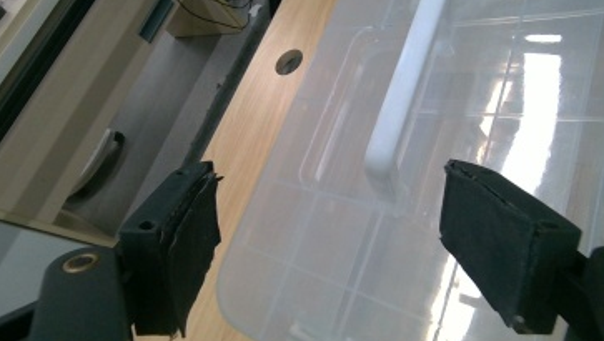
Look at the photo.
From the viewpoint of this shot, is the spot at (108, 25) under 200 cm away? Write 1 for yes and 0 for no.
1
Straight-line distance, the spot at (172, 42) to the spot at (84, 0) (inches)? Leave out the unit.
45.2
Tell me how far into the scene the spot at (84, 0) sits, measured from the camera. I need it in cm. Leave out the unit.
91.8
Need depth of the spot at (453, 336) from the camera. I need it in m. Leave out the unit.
0.167
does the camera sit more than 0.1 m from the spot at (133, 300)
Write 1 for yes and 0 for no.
0
